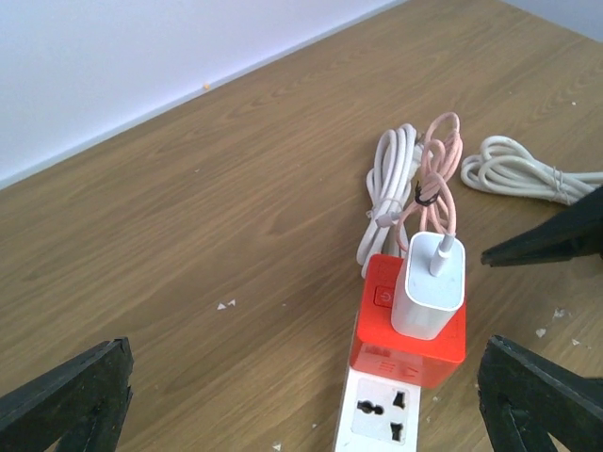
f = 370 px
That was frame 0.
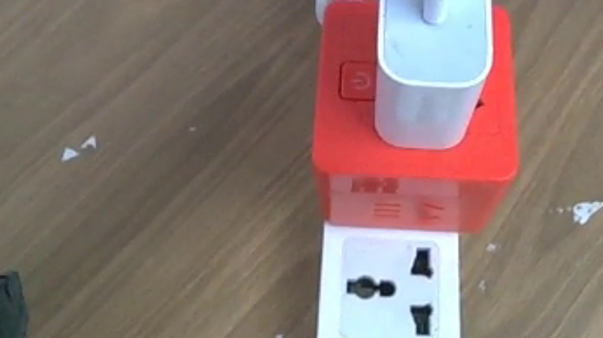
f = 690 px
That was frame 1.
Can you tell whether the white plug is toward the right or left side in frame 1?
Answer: Right.
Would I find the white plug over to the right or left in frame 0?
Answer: Right.
